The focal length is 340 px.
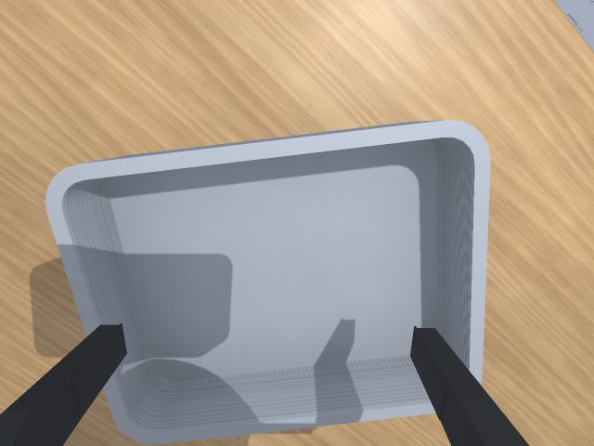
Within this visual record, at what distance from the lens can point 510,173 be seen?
174mm

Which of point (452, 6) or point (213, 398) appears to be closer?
point (452, 6)

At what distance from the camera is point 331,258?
0.181 metres

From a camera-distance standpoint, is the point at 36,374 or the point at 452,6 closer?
the point at 452,6

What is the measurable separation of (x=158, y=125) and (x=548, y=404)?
0.279 m

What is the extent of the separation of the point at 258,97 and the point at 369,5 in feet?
0.208

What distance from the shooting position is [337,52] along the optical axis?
157 millimetres

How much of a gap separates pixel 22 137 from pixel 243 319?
5.52 inches

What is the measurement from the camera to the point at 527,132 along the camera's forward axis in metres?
0.169

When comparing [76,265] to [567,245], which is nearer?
[76,265]

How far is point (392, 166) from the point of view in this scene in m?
0.169

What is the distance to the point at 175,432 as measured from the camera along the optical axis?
0.541ft

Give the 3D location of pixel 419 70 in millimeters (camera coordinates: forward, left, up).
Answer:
(160, -57, 71)

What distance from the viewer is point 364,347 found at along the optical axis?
7.73 inches

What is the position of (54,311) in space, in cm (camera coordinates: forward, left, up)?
(18.9, 13.3, -4.9)

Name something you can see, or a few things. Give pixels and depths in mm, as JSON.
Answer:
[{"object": "tray", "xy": [278, 274], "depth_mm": 183}]

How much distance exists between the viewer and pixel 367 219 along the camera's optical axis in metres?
0.176

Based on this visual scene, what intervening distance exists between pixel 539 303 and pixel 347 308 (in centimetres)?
11.0
